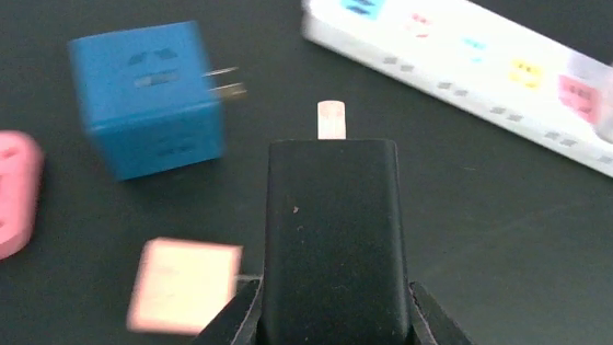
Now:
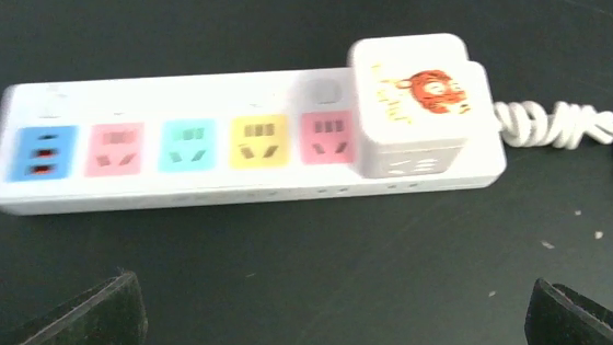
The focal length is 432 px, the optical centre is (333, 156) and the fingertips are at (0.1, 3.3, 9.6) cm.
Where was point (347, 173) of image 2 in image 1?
[585, 128]
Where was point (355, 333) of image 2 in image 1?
[539, 250]
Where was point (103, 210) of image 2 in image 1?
[368, 66]
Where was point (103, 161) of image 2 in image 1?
[402, 27]
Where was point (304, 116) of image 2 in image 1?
[562, 77]
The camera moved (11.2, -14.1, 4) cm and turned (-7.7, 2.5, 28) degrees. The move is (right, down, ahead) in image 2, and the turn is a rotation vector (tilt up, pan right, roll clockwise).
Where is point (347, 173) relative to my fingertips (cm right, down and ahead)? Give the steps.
Match in image 1: (585, 128)
Lens distortion: small
With the camera's turn undone = (585, 128) rotated by (7.7, -2.5, -28) degrees = (513, -41)
Parallax in y = -41 − 173 = -214 px
Pixels from centre = -41 − 156 = -197 px
Depth = (focal length × move down − pixels from centre × move ahead) / parallax = (432 × (-14.1) − (-197) × 4) / (-214) = (-6091.2 − (-788)) / (-214) = -5303.2 / (-214) = 24.8 cm
Right of the camera = (x − centre x) × depth / focal length = (347 − 333) × 24.8 / 432 = 0.8 cm
Down from the camera = (y − centre y) × depth / focal length = (173 − 156) × 24.8 / 432 = 1.0 cm
Offset = (right, down, depth) − fingertips = (0.8, 1.0, 24.8) − (0.1, 3.3, 9.6) = (0.7, -2.3, 15.2) cm
Between the fingers? no
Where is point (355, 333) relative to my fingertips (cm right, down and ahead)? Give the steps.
Match in image 1: (539, 250)
Lens distortion: small
With the camera's turn undone = (539, 250) rotated by (7.7, -2.5, -28) degrees = (522, 92)
Parallax in y = 92 − 333 = -241 px
Pixels from centre = 92 − 156 = -64 px
Depth = (focal length × move down − pixels from centre × move ahead) / parallax = (432 × (-14.1) − (-64) × 4) / (-241) = (-6091.2 − (-256)) / (-241) = -5835.2 / (-241) = 24.2 cm
Right of the camera = (x − centre x) × depth / focal length = (355 − 333) × 24.2 / 432 = 1.2 cm
Down from the camera = (y − centre y) × depth / focal length = (333 − 156) × 24.2 / 432 = 9.9 cm
Offset = (right, down, depth) − fingertips = (1.2, 9.9, 24.2) − (0.1, 3.3, 9.6) = (1.1, 6.6, 14.6) cm
Between the fingers? no
